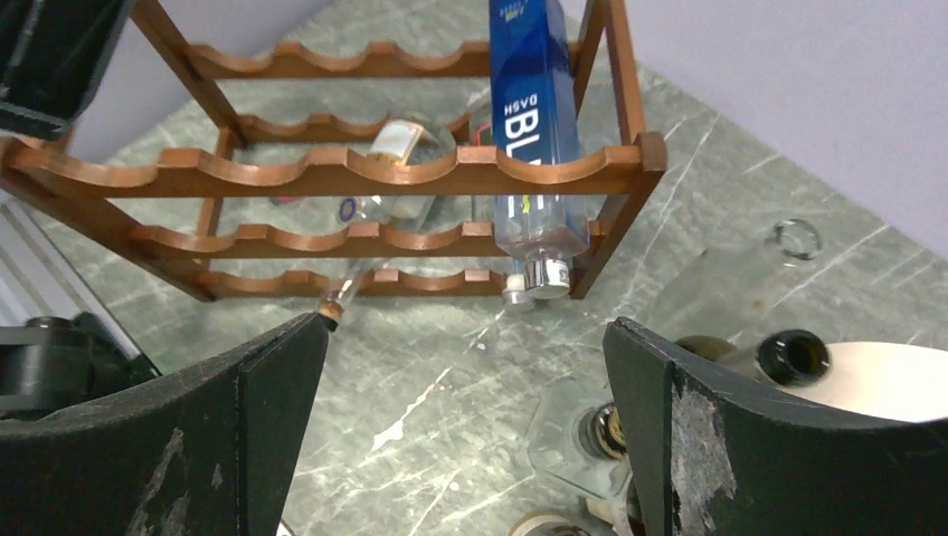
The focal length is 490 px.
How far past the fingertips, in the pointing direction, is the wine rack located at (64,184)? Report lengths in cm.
16.5 centimetres more.
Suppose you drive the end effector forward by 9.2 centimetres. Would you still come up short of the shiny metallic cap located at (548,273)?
yes
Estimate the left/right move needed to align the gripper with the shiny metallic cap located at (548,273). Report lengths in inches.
Close to 2.1 inches to the right.
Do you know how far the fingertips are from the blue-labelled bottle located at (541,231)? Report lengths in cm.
I'd put it at 22.4 centimetres.
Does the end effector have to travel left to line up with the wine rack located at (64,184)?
yes
